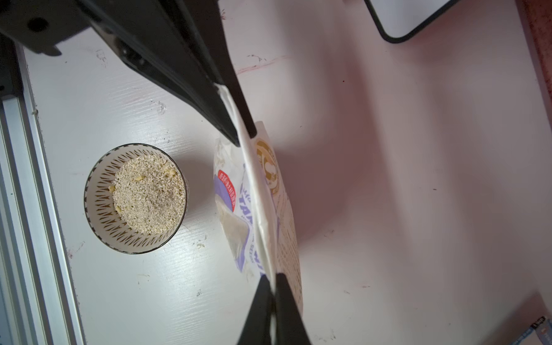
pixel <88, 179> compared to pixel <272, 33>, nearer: Pixel <88, 179>.
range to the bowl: 23.4cm.
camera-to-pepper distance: Can't see any pepper.
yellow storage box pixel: No yellow storage box visible.
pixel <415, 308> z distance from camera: 30.0cm.
